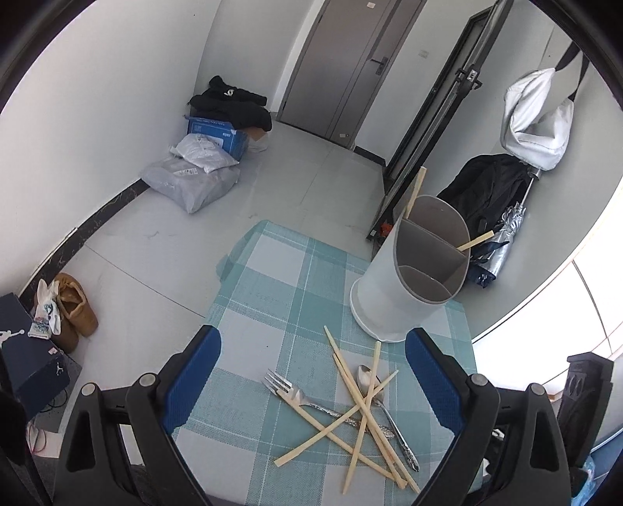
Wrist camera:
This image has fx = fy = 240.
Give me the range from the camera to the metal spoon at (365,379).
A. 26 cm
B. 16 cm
A

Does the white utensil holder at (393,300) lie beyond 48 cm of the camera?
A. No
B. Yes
A

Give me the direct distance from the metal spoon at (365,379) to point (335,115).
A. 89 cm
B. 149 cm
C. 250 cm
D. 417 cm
C

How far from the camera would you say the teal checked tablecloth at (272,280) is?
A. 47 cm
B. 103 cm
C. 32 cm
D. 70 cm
C

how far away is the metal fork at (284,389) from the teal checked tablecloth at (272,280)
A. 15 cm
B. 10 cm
A

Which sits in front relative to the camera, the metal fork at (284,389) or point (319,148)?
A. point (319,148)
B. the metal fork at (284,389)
B

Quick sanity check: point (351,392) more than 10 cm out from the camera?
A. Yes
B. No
A

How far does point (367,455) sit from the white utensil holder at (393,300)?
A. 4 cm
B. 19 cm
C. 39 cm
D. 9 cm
B

